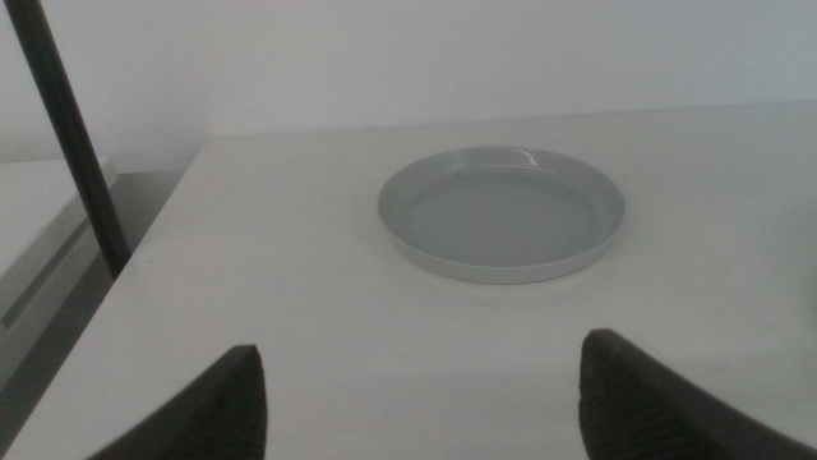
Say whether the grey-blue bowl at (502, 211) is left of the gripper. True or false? false
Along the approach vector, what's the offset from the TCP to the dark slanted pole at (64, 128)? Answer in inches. ~11.3 inches
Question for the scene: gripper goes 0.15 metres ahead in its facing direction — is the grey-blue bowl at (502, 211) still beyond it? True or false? true
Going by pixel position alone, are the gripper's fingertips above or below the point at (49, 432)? above
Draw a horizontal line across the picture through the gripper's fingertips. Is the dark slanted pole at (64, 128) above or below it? above
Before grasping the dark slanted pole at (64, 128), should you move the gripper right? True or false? false
